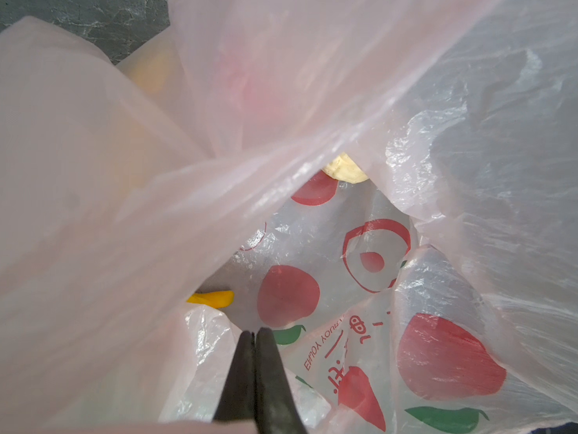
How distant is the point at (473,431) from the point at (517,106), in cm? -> Around 16.3 centimeters, point to point.
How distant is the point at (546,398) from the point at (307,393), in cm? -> Around 12.5 centimeters, point to point.
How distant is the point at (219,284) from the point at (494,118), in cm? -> Around 20.1 centimeters, point to point.
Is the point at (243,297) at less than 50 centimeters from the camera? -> Yes
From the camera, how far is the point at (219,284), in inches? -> 8.8 inches or so.
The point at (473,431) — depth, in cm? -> Its depth is about 16.6 centimeters.
